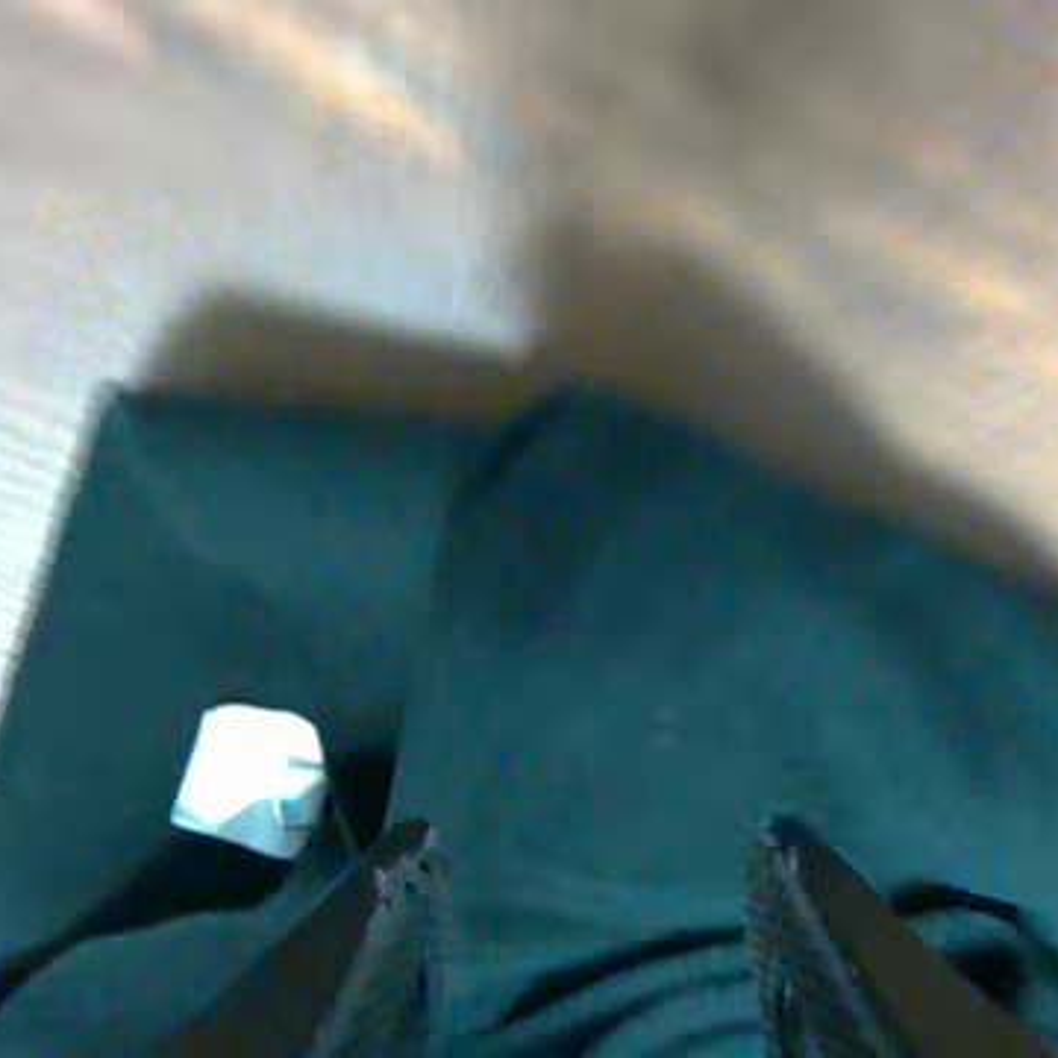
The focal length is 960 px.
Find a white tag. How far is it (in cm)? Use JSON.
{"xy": [251, 797], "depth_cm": 19.6}
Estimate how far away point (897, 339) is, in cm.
18.8
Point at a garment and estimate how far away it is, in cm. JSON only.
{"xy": [656, 656], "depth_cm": 15.2}
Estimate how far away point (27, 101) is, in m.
0.168
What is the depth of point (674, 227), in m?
0.180
